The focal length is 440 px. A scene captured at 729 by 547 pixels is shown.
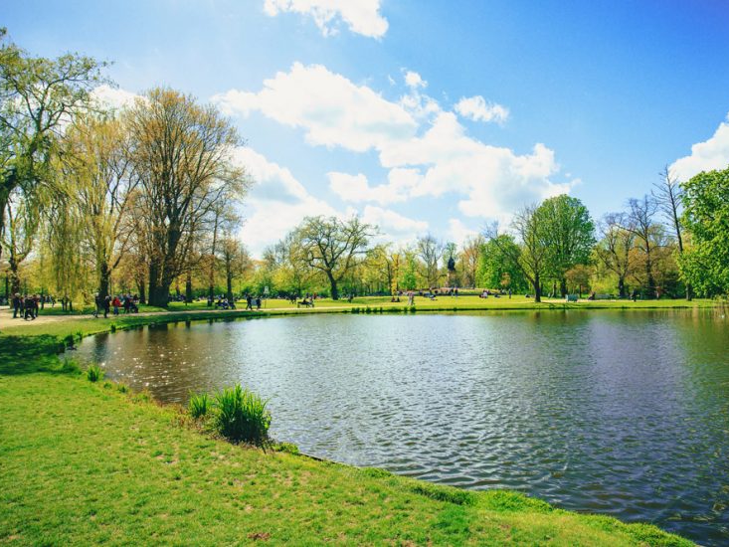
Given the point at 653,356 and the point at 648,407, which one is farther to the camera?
the point at 653,356

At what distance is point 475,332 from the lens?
31.6 m

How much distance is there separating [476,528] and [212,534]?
3395mm

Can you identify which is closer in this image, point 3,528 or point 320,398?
point 3,528

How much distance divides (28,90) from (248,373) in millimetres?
17799

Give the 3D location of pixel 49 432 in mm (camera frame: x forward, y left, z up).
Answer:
(8795, 6362, -3203)

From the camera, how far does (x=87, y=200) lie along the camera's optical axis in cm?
2236

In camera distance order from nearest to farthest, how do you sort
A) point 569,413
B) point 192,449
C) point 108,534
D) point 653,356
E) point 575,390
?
1. point 108,534
2. point 192,449
3. point 569,413
4. point 575,390
5. point 653,356

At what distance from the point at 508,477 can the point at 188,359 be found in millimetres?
16830

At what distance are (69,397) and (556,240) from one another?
7165cm

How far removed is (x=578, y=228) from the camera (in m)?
72.2

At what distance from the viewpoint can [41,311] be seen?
144 ft

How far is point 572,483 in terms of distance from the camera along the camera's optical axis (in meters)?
7.98

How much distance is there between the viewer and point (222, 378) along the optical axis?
16.9 metres

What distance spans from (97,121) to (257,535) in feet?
80.9

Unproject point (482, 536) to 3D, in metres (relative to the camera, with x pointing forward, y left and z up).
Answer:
(5.55, -1.51, -3.35)

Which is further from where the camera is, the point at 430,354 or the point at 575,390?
the point at 430,354

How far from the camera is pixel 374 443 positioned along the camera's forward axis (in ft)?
33.1

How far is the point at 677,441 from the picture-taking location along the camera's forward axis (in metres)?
9.93

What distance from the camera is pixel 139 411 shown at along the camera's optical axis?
434 inches

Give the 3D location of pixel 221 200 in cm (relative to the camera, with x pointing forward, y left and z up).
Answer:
(4983, 1638, 835)

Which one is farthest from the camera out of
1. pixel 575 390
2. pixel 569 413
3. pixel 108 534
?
pixel 575 390

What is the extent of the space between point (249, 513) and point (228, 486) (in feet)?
3.40
